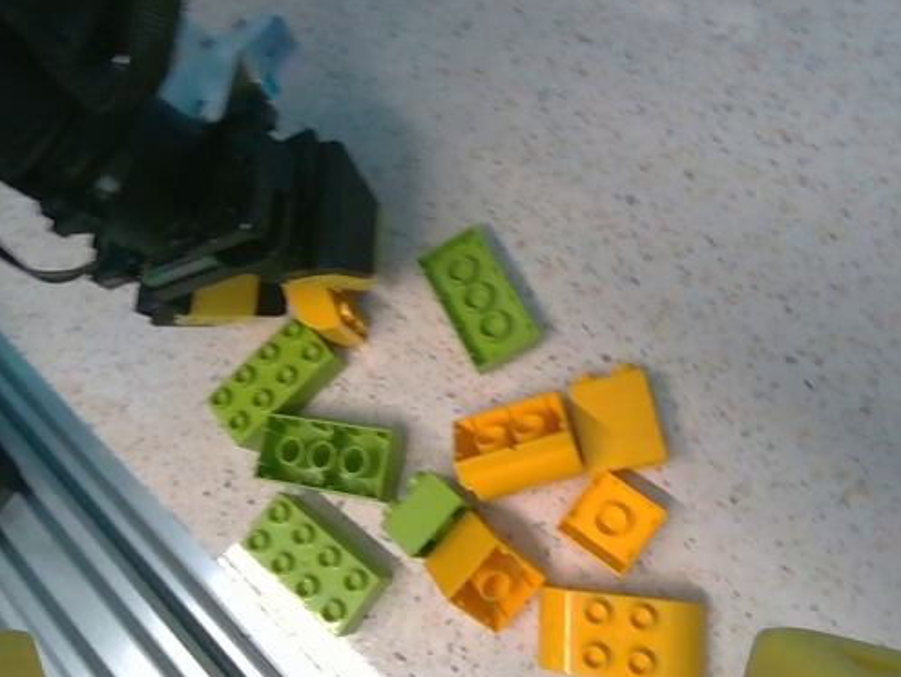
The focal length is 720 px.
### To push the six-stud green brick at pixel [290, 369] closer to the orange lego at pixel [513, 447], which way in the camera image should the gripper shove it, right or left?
right

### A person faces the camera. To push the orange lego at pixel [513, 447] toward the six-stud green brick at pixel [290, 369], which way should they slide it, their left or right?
right

